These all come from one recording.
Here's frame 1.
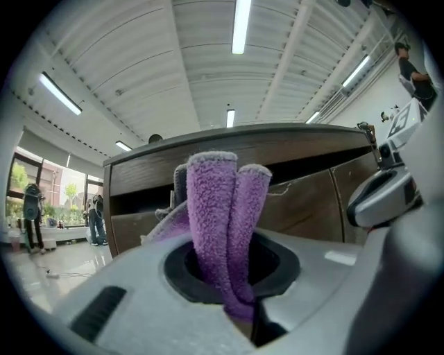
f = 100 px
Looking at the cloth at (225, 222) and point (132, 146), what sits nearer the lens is the cloth at (225, 222).
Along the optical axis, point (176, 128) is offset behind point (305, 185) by 8.6 feet.
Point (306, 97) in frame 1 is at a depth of 7.4 feet.
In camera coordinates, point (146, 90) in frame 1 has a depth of 4.7 feet.
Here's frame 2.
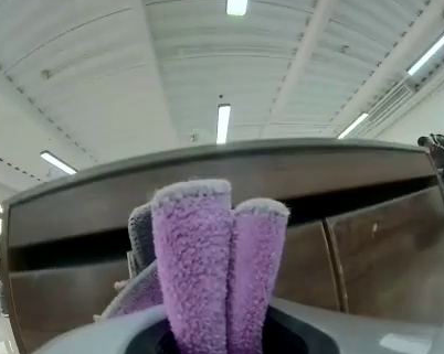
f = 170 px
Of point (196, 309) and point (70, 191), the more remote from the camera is point (70, 191).
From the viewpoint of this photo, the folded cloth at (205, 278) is 0.2 feet away.
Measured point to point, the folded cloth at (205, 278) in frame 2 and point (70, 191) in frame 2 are 0.6 feet apart.
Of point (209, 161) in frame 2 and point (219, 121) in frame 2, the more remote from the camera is point (219, 121) in frame 2.
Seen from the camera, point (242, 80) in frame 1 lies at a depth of 5.8 feet.
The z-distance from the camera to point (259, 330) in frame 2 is 0.2 feet.
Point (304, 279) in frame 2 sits 0.4 feet from the camera.
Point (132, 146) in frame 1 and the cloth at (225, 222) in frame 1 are 13.3 feet apart.
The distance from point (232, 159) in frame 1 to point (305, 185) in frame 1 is 0.4 feet.
